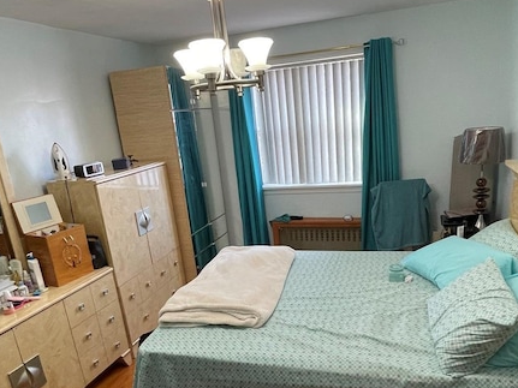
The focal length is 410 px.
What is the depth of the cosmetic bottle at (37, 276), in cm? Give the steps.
Edge pixels: (29, 252), (41, 294)
Actual span ≈ 26.3 cm
Apparent span = sqrt((41 - 29)^2 + (294 - 252)^2) = 44 px
Distance = focal length * actual span / apparent span = 410 * 26.3 / 44 = 245.1 cm
